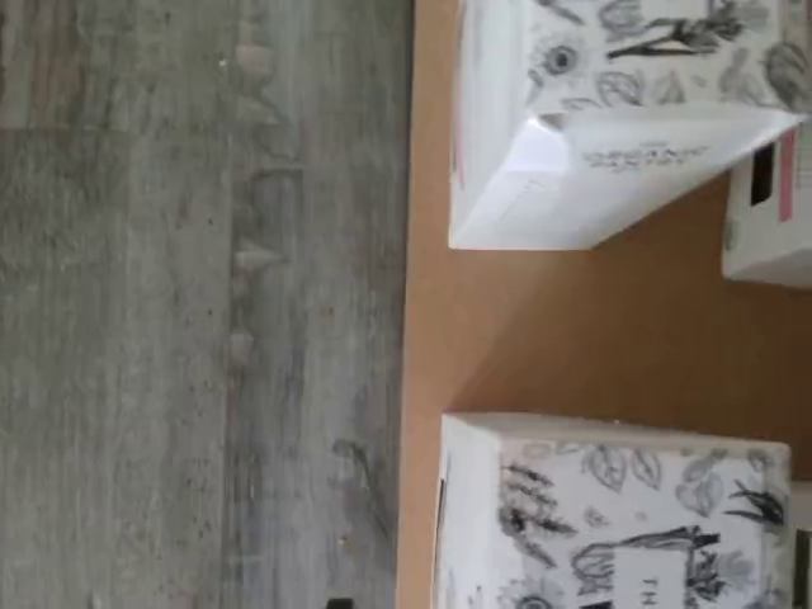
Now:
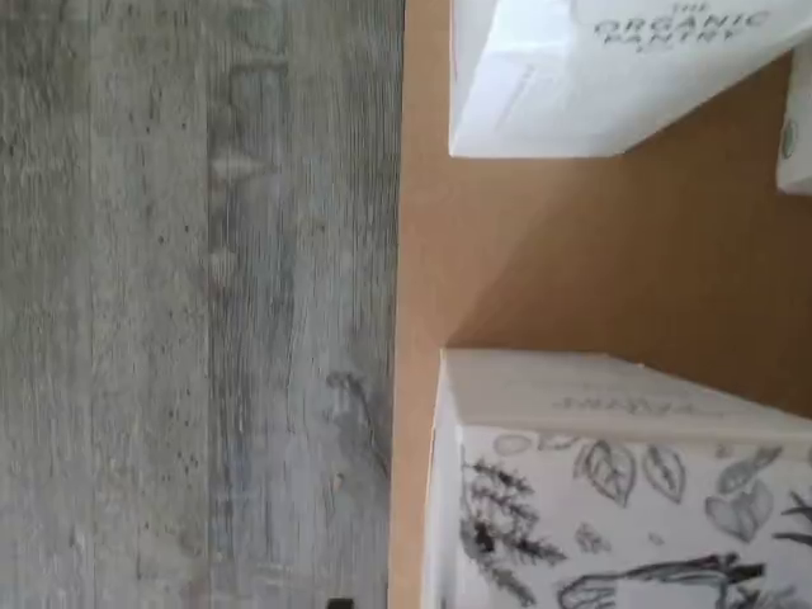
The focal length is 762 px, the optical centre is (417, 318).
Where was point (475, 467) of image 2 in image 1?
[509, 468]
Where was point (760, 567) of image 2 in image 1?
[716, 536]
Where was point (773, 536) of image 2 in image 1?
[724, 512]
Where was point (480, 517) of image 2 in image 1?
[514, 504]
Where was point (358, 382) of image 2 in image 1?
[361, 449]
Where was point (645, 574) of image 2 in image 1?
[635, 542]
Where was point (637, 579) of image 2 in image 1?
[629, 546]
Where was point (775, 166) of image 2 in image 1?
[720, 258]
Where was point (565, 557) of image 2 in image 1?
[577, 532]
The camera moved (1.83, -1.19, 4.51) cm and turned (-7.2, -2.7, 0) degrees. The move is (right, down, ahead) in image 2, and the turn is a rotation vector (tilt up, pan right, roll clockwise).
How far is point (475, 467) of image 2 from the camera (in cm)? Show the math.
Match in image 1: (509, 468)
Lens distortion: small
Corrected for the turn = (509, 468) rotated by (7.2, 2.7, 0) degrees = (544, 371)
Shift in y = 371 - 467 = -96 px
Pixels from centre = 371 - 318 = 53 px
Depth = (focal length * move down - pixels from centre * move ahead) / shift = (762 * (-1.19) - 53 * 4.51) / (-96) = (-906.78 - 239.03) / (-96) = -1145.81 / (-96) = 11.9 cm
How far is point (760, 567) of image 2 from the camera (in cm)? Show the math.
Match in image 1: (716, 536)
Lens distortion: small
Corrected for the turn = (716, 536) rotated by (7.2, 2.7, 0) degrees = (749, 439)
Shift in y = 439 - 567 = -128 px
Pixels from centre = 439 - 318 = 121 px
Depth = (focal length * move down - pixels from centre * move ahead) / shift = (762 * (-1.19) - 121 * 4.51) / (-128) = (-906.78 - 545.71) / (-128) = -1452.49 / (-128) = 11.3 cm
